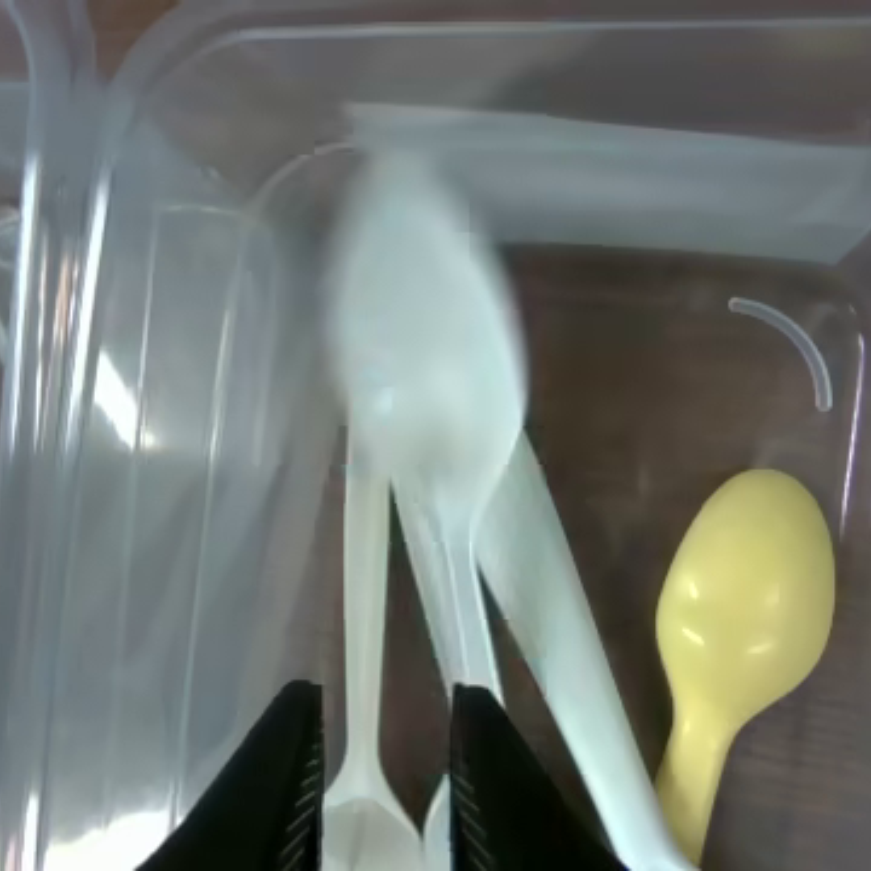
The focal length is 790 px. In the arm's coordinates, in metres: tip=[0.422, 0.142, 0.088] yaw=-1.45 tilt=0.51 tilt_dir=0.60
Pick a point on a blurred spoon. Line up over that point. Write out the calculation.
Blurred spoon: pixel (427, 327)
Where the gripper would land: (482, 594)
Offset right in the picture ~ -0.012 m
Offset up in the picture ~ 0.061 m
Picture right, in the arm's axes = (cos(yaw), sin(yaw)) = (cos(-1.45), sin(-1.45)) = (0.121, -0.993)
Picture up, in the arm's axes = (-sin(yaw), cos(yaw)) = (0.993, 0.121)
Move = offset right * picture right + offset up * picture up = -0.012 * (0.121, -0.993) + 0.061 * (0.993, 0.121) = (0.059, 0.019) m
Target = tip + move = (0.422, 0.142) + (0.059, 0.019) = (0.481, 0.161) m
Distance to move = sqrt(0.059**2 + 0.019**2) = 0.062 m
Lined up to begin with (within 0.02 m)? 0.062 >= 0.02, so no
